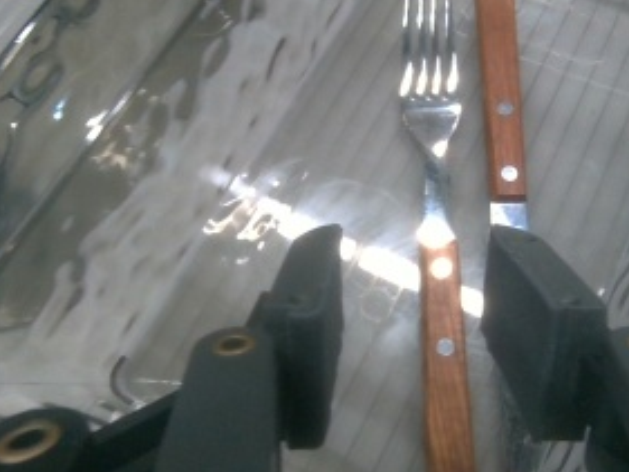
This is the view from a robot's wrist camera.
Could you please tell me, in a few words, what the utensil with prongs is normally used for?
Picking up and eating food
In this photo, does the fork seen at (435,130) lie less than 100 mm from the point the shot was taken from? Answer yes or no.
no
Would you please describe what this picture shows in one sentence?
A dark gripper is positioned over a fork with a wooden handle, next to another wooden-handled utensil, with shiny transparent material around them.
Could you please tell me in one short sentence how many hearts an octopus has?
An octopus has three hearts.
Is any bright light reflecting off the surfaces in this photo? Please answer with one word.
Yes
